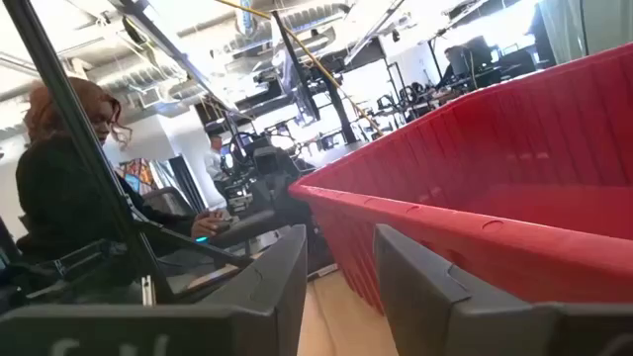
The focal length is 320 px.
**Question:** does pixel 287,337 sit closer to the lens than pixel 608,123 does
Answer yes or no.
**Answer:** Yes

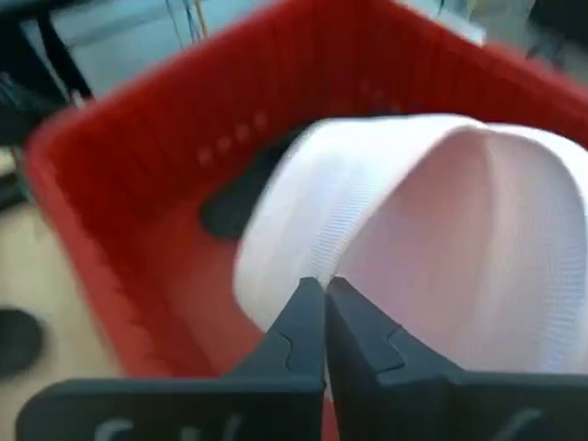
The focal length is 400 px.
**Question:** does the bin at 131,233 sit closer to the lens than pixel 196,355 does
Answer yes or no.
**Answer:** No

